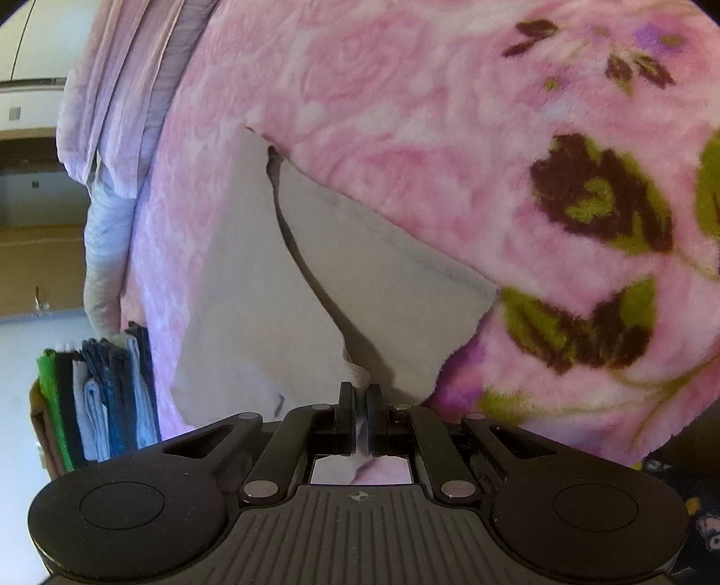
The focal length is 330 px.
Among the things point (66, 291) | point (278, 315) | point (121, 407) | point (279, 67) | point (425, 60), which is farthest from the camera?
point (66, 291)

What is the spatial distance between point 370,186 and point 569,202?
0.111 meters

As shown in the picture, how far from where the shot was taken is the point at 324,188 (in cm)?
21.0

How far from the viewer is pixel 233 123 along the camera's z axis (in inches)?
12.82

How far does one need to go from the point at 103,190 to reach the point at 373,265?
0.768 metres

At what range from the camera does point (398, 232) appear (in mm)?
174

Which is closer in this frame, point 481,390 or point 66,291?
point 481,390

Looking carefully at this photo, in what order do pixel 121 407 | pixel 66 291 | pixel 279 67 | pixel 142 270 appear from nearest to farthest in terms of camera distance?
pixel 279 67 → pixel 121 407 → pixel 142 270 → pixel 66 291

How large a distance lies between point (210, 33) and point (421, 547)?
68.3 centimetres

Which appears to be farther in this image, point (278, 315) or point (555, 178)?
point (278, 315)

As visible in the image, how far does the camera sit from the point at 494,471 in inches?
2.31

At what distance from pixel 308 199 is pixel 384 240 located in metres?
0.072

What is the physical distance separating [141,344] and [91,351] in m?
0.125

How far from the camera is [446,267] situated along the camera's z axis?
15.5 centimetres

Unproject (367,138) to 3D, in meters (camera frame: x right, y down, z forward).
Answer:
(0.009, -0.096, 0.188)

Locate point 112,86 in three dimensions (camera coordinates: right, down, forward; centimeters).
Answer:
(-47.8, -41.7, 43.1)

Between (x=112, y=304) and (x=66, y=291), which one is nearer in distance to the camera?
(x=112, y=304)

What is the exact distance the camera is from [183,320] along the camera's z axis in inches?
17.63

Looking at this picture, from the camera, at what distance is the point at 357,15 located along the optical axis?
0.191m

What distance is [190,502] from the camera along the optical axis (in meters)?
0.045

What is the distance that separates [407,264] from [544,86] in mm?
118

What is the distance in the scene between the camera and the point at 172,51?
1.443 feet

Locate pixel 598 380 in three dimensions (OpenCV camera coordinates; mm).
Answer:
(102, 36, 108)
